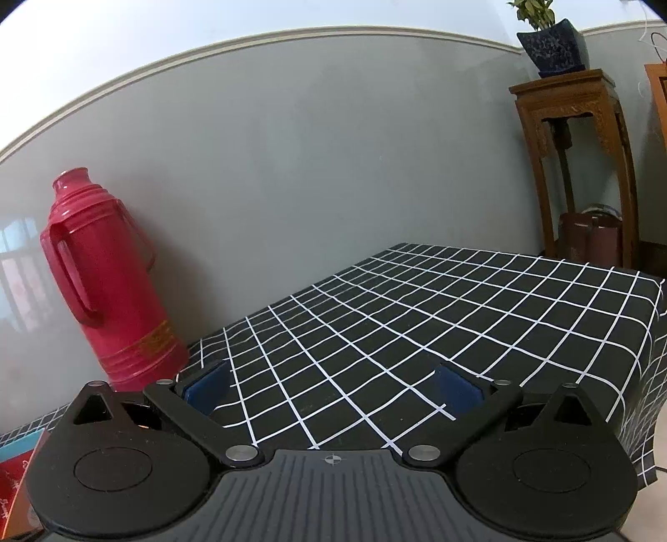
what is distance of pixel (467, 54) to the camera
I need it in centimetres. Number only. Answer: 70.3
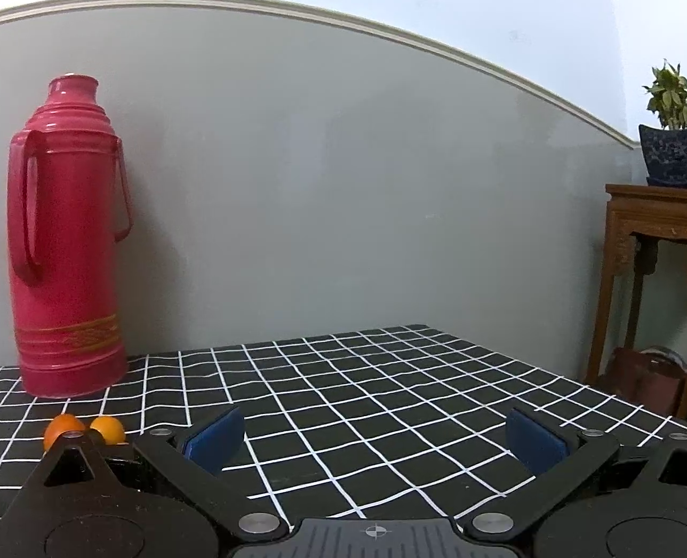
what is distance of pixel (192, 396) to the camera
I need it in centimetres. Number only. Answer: 37.5
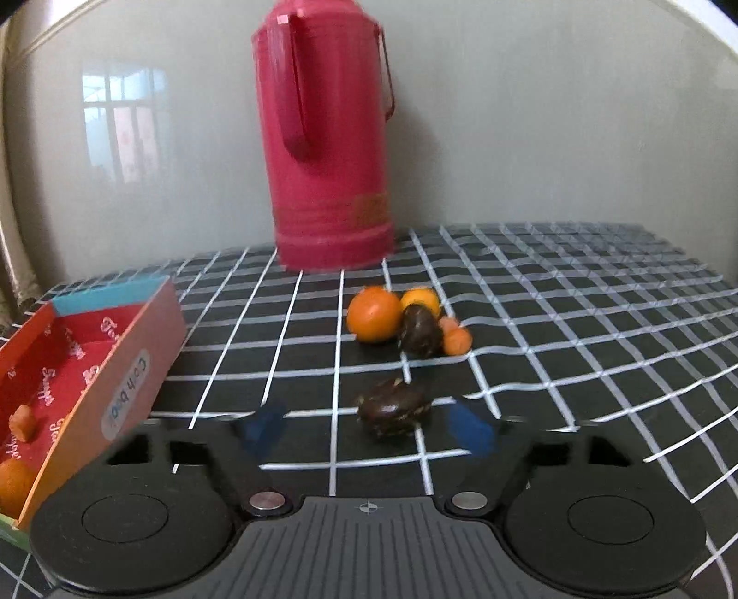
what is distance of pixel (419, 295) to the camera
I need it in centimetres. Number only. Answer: 24.7
